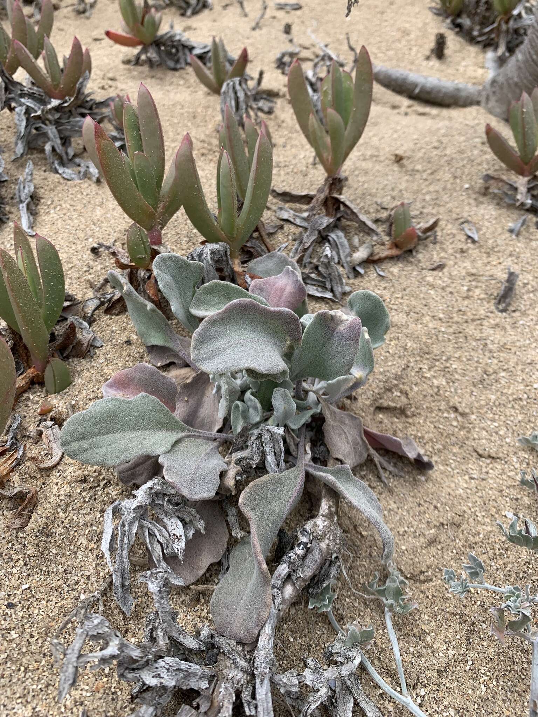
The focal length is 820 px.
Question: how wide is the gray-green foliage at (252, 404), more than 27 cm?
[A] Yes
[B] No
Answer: B

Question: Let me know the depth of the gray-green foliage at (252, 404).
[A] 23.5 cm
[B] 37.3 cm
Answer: B

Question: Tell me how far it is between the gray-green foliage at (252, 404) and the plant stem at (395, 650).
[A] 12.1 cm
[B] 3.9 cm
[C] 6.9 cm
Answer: A

